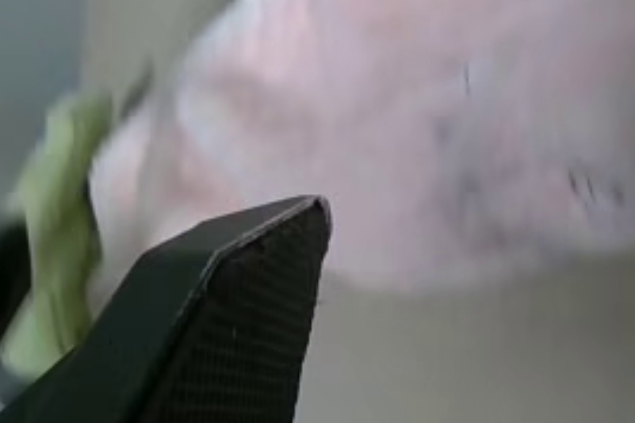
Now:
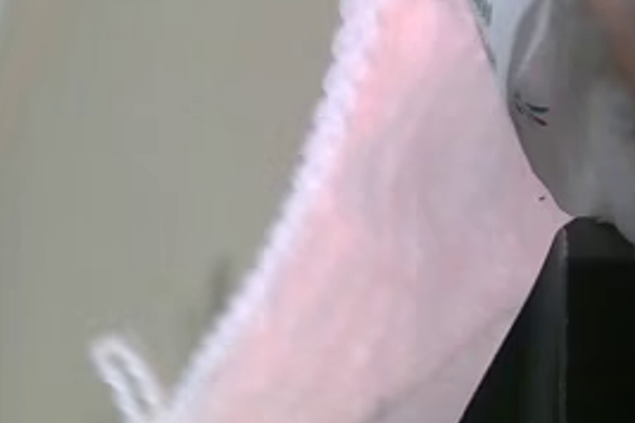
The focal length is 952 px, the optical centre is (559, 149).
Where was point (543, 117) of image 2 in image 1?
moved
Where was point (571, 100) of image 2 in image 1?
moved
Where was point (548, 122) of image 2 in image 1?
moved
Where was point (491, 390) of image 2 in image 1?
on the gripper
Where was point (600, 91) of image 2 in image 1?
moved
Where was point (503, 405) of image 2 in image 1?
on the gripper
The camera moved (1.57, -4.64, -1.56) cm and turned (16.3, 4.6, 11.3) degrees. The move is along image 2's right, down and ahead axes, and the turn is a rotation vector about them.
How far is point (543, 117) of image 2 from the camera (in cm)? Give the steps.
Same point in image 1: it moved, so can't triangulate
Depth by eye ≈ 9.9 cm
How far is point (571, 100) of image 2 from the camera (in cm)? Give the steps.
Same point in image 1: it moved, so can't triangulate
Depth by eye ≈ 9.7 cm
